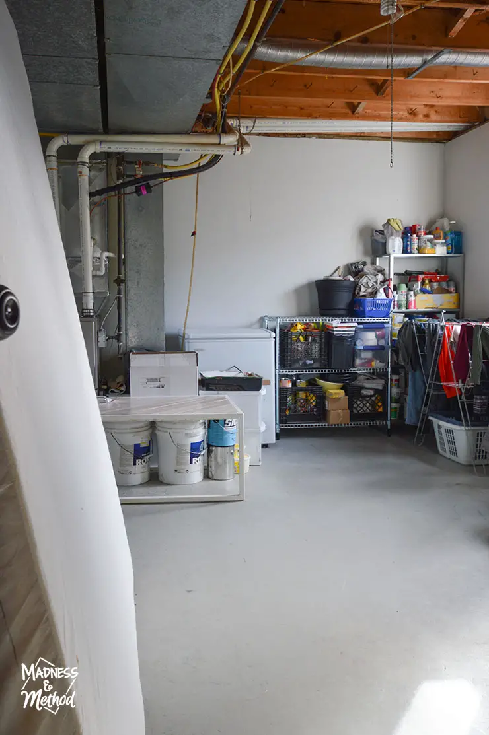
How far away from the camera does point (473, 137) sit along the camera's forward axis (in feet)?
17.5

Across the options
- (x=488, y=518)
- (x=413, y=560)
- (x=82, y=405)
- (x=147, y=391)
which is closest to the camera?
(x=82, y=405)

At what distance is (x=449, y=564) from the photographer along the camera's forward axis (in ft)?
8.86

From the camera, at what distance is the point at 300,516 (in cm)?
333

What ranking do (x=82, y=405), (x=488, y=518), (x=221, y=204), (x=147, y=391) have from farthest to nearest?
(x=221, y=204) → (x=147, y=391) → (x=488, y=518) → (x=82, y=405)

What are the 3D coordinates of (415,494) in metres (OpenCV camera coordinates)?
(1.18, 0.88, 3.70)

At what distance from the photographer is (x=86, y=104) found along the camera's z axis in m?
3.01

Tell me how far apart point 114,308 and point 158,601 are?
9.14 feet

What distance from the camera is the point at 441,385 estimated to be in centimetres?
489

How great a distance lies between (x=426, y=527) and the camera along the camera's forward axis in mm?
3143

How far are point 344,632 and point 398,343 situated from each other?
11.4 feet

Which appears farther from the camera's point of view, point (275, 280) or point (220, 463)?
point (275, 280)

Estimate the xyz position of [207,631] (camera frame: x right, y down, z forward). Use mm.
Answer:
(-146, 1049, 2131)

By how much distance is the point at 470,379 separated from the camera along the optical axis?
13.8ft

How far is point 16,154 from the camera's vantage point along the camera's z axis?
1.04 meters

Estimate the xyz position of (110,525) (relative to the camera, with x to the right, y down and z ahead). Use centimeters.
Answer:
(-33, 39, 133)

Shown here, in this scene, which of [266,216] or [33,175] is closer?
[33,175]

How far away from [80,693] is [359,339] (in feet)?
15.8

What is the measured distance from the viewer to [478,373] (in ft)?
13.2

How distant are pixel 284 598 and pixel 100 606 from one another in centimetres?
153

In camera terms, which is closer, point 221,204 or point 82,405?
point 82,405

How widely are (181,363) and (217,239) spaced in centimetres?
207

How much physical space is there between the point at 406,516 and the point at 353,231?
134 inches
